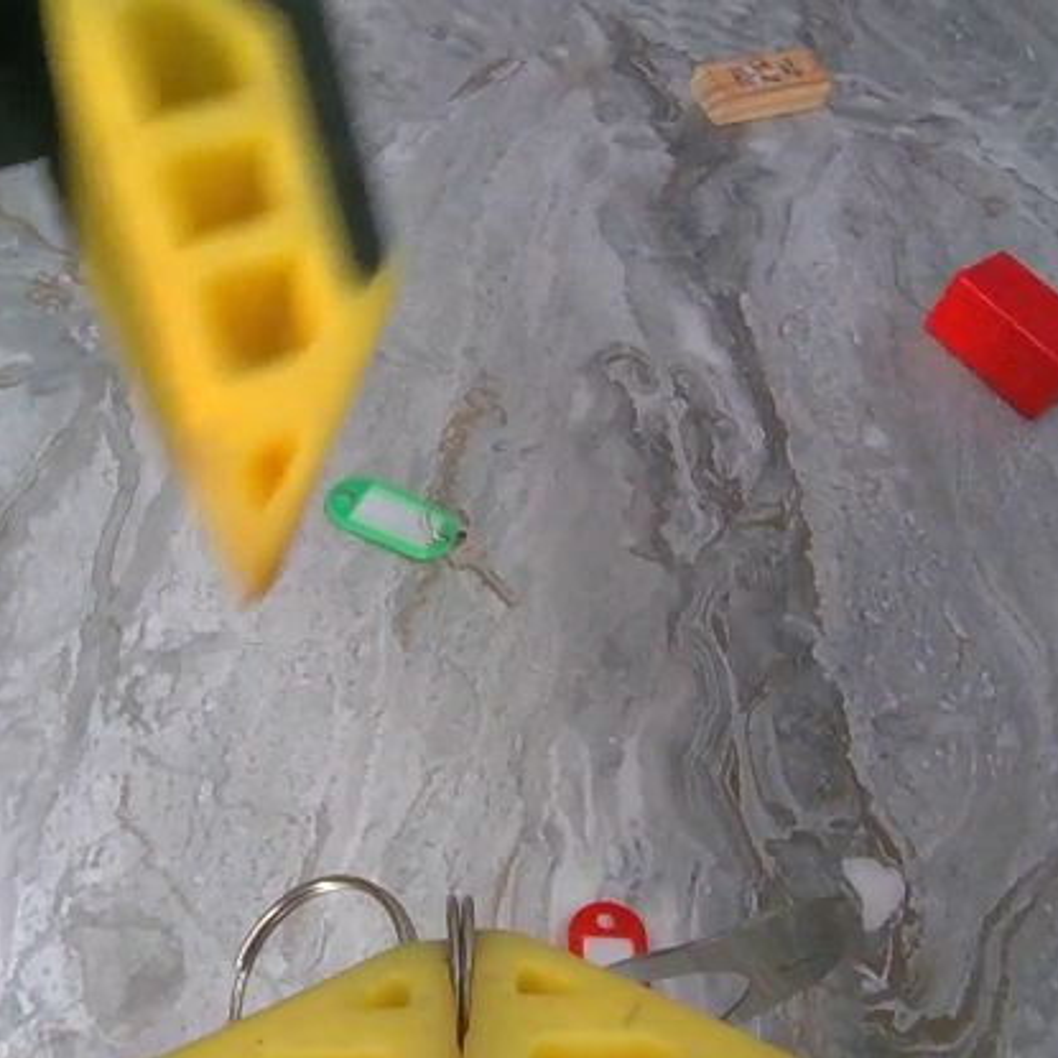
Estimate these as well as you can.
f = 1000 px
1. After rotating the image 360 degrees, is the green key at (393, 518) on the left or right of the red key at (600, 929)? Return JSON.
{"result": "left"}
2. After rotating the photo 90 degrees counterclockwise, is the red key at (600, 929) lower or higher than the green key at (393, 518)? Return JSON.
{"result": "higher"}
